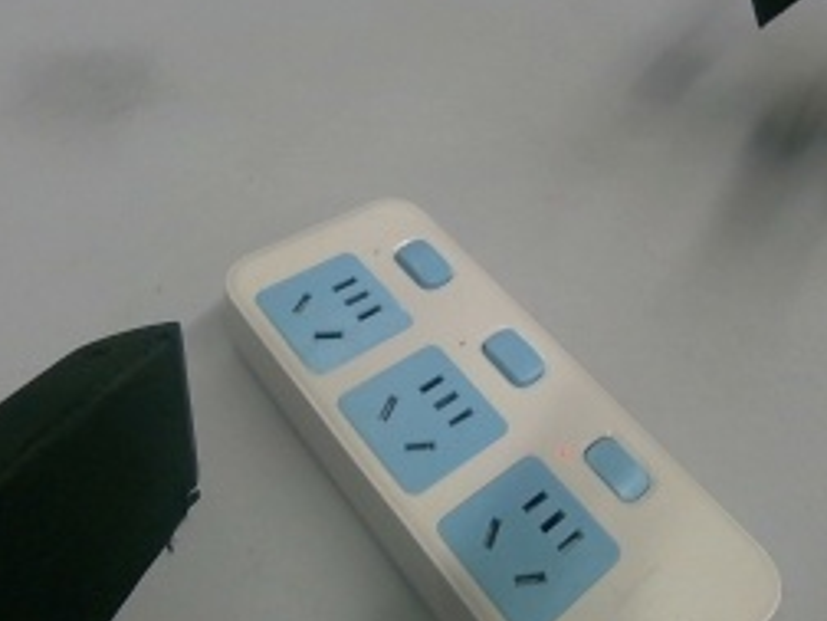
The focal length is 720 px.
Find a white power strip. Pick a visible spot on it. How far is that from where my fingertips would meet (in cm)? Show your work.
Where the fingertips would meet: pixel (533, 346), depth ≈ 11.4 cm
White power strip: pixel (592, 576), depth ≈ 16.9 cm
Ahead = object depth - fingertip depth = 16.9 - 11.4 = 5.5 cm
Right of the fingertips ≈ 1.9 cm
Down from the fingertips ≈ 5.9 cm
Distance = √(ahead² + right² + down²) = √(5.5² + 1.9² + 5.9²) = 8.3 cm
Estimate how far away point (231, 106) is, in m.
0.301
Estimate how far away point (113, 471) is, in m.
0.071
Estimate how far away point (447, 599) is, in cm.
17.1
